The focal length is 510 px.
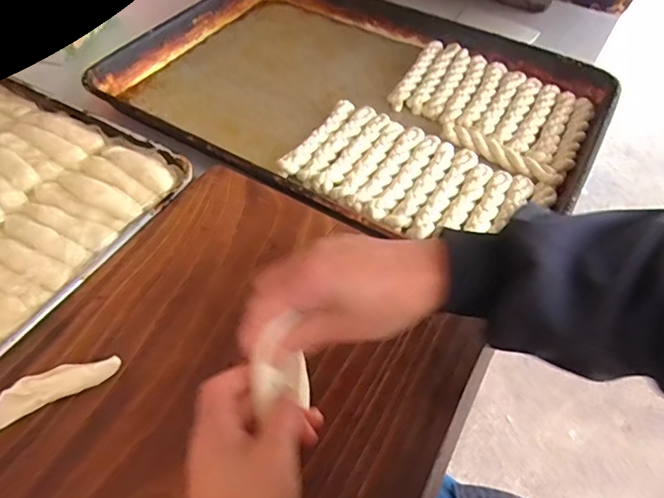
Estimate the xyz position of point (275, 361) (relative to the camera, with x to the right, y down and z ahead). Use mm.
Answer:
(-37, 74, 334)

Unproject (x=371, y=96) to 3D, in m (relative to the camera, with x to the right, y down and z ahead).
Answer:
(0.056, -0.215, 0.706)

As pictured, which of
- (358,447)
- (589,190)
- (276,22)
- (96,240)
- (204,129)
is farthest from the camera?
(589,190)

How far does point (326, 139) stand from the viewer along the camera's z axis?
619 millimetres

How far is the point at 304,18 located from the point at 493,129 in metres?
0.392

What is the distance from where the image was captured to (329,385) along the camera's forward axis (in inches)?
15.50

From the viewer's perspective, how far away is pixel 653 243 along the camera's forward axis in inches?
11.59

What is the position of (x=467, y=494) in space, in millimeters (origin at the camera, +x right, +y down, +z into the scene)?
(152, 274, 568)

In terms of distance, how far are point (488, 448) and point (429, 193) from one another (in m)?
0.823

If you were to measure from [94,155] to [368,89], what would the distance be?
0.371m

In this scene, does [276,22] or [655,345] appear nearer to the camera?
[655,345]

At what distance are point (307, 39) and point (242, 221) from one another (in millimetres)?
424

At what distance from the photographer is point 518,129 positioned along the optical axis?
2.106 ft

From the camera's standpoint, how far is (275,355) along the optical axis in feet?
1.094

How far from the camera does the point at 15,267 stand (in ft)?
1.550

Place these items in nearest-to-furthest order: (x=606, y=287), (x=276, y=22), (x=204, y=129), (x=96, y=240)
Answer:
(x=606, y=287)
(x=96, y=240)
(x=204, y=129)
(x=276, y=22)

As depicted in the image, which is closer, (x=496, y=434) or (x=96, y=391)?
(x=96, y=391)

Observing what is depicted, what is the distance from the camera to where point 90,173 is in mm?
548

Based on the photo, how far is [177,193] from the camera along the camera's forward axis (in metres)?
0.529

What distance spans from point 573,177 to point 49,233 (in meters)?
0.564

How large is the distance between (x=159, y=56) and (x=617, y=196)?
63.00 inches

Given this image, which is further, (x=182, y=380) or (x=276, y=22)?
(x=276, y=22)

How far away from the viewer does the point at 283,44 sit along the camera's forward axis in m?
0.794
